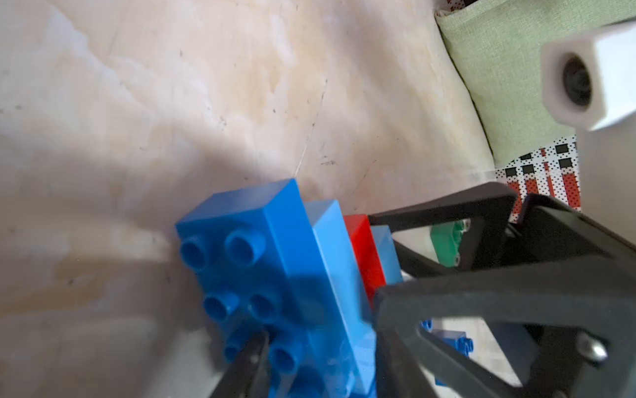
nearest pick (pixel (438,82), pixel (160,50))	pixel (160,50)
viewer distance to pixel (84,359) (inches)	3.4
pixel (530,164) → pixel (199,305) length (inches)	31.5
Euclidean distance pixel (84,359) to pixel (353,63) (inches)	8.0
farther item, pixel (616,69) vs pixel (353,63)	pixel (353,63)
